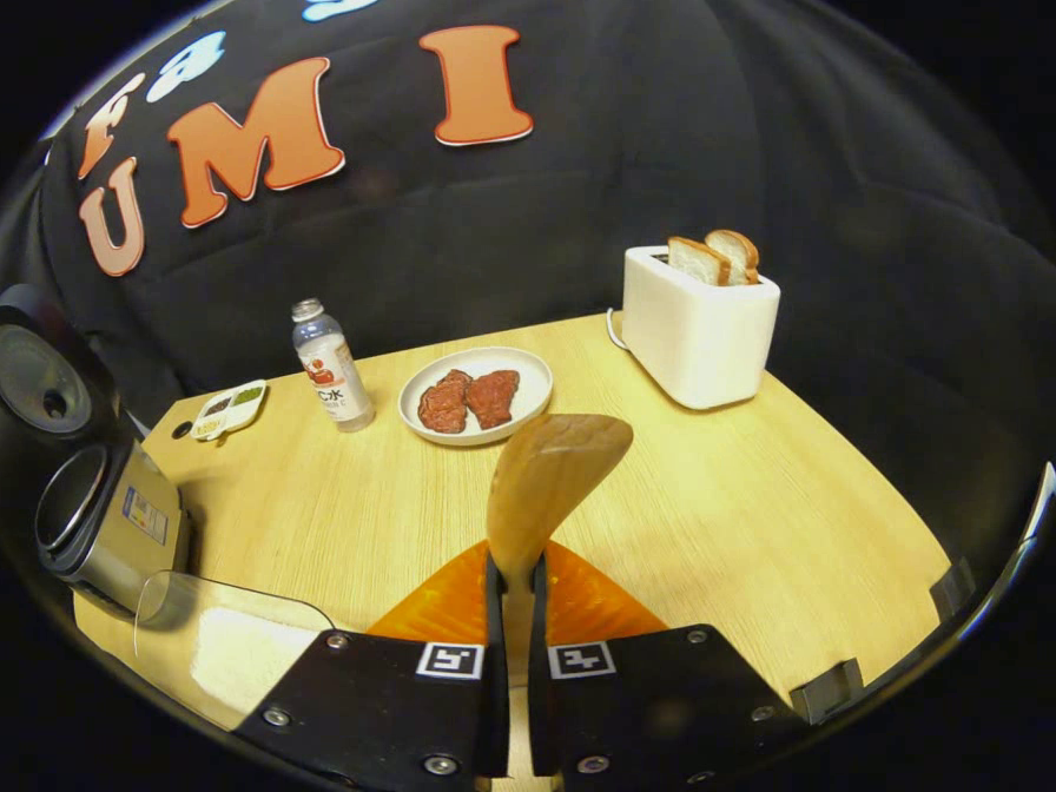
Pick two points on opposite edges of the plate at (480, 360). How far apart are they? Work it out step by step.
Real size: about 19.3 cm
Opposite edges: (400, 396), (548, 396)
Size in pixels = 548 - 400 = 148 px
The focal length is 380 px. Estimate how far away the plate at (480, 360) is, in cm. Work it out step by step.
Depth = focal length * real size / size in pixels = 380 * 19.3 / 148 = 49.6 cm
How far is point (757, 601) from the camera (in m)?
0.187
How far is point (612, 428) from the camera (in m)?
0.096
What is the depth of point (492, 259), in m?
0.602
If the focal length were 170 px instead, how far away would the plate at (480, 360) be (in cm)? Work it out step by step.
Depth = focal length * real size / size in pixels = 170 * 19.3 / 148 = 22.2 cm
